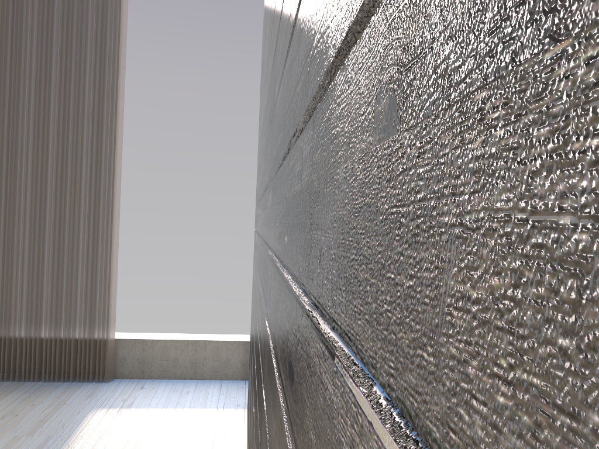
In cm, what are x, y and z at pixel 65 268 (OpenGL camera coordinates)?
(-146, -27, -323)

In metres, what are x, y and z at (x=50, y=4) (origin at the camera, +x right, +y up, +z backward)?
(-1.54, 1.36, -3.21)

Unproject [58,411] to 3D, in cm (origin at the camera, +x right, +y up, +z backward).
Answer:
(-128, -100, -276)

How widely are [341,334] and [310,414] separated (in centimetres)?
8

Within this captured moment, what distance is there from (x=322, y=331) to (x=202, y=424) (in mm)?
2642

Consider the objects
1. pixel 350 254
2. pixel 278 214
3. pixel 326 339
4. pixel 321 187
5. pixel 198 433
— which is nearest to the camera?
pixel 350 254

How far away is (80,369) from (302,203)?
3.32 meters

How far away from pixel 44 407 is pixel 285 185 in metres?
2.82

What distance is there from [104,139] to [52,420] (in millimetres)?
1659

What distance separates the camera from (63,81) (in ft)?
10.6

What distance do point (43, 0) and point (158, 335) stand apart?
2.24 metres

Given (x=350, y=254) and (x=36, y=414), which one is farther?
(x=36, y=414)

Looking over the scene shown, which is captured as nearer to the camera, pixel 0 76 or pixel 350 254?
pixel 350 254

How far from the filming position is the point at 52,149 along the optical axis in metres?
3.21

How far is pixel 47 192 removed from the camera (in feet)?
10.6

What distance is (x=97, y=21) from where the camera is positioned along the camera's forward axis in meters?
3.25

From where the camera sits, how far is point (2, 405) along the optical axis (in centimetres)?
281

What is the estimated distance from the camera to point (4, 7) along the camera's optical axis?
3.18 metres

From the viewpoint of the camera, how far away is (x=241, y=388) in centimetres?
326

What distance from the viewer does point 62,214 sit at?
3223mm

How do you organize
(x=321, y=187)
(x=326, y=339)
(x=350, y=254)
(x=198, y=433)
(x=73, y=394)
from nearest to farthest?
(x=350, y=254), (x=326, y=339), (x=321, y=187), (x=198, y=433), (x=73, y=394)

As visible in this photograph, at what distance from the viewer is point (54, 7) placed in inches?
127
